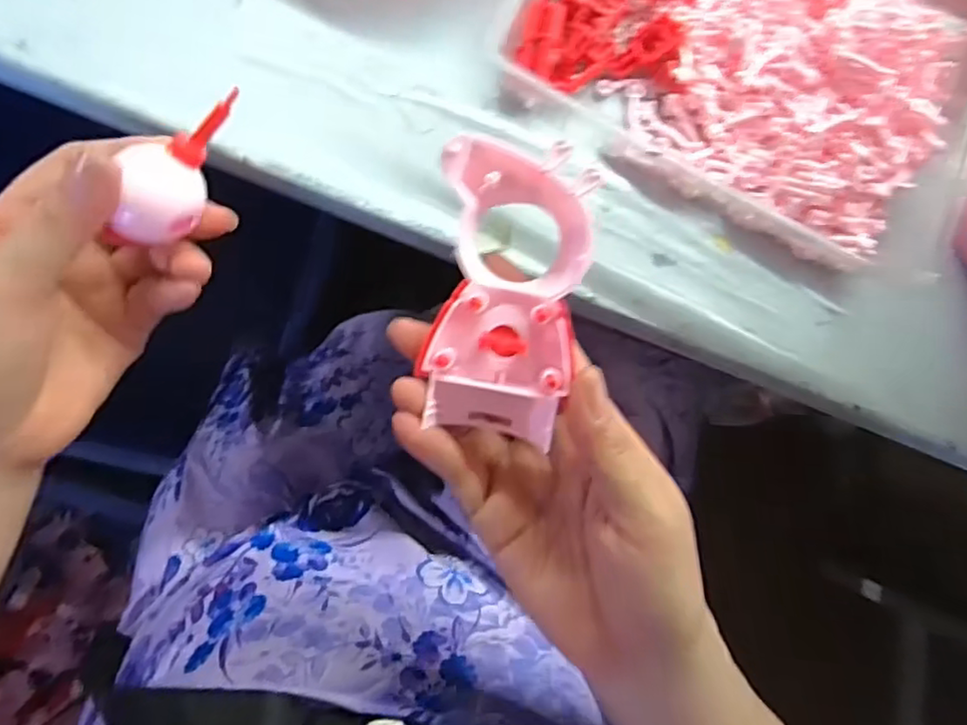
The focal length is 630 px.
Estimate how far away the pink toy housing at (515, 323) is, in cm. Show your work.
Edge pixels: (521, 152), (487, 428)
True span: about 9.9 cm
Span in the image = sqrt((521 - 487)^2 + (428 - 152)^2) = 278 px
Distance from the camera = focal length * true span / span in the image = 630 * 9.9 / 278 = 22.4 cm
